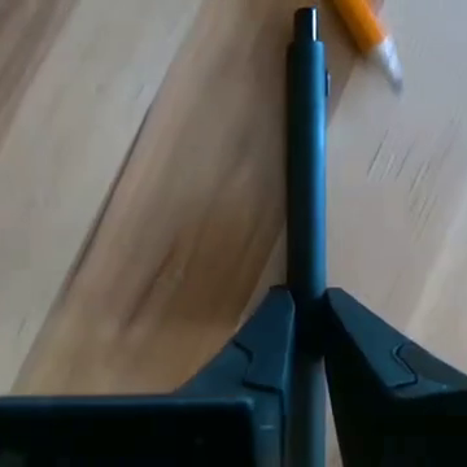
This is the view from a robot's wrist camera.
How far must the fingertips go to be at the dark pen near 306,155 in inches? Tell me briefly.
Distance is 1.6 in.

